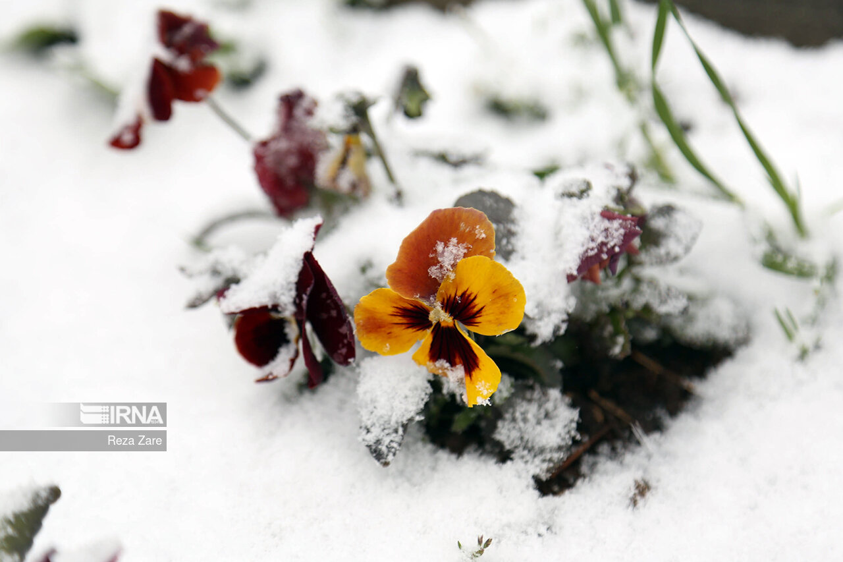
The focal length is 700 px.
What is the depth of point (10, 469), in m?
0.24
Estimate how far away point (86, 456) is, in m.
0.24
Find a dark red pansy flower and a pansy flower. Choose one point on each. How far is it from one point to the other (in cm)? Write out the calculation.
Dark red pansy flower: at (288, 331), depth ≈ 24.1 cm
Pansy flower: at (445, 300), depth ≈ 20.3 cm
Offset in the image plane ≈ 5.4 cm
Depth offset = 24.1 − 20.3 = 3.8 cm
Straight-line distance = √(offset in the image plane² + depth offset²) = √(5.4² + 3.8²) = 6.6 cm
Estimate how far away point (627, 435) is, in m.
0.26
